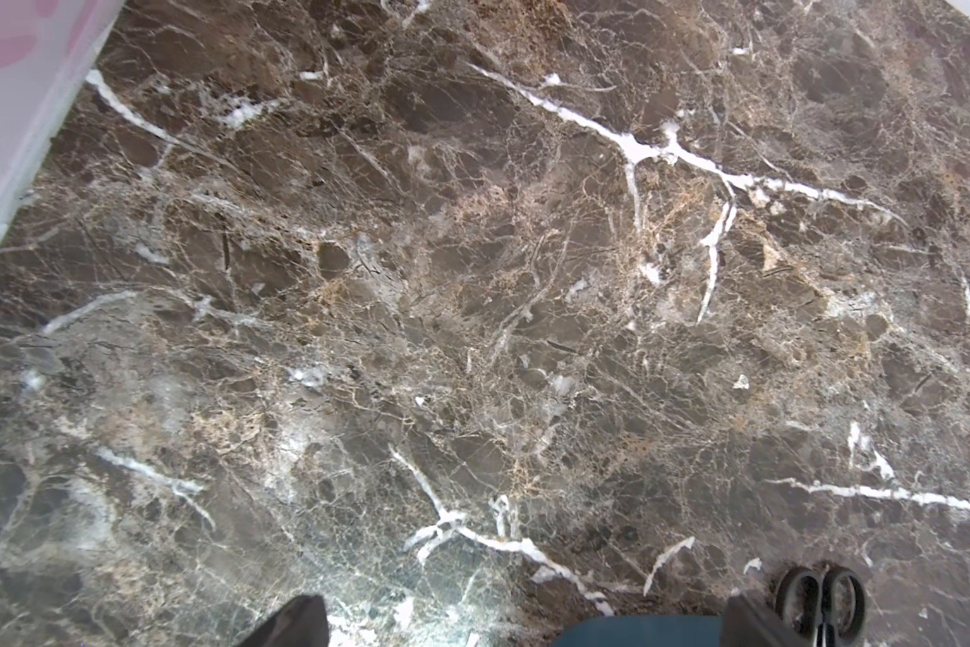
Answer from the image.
claw alignment to the black-handled scissors seen at (828, 628) - 7 inches right / 6 inches down
the black-handled scissors seen at (828, 628) forward distance from tips along the approach axis - 4 inches
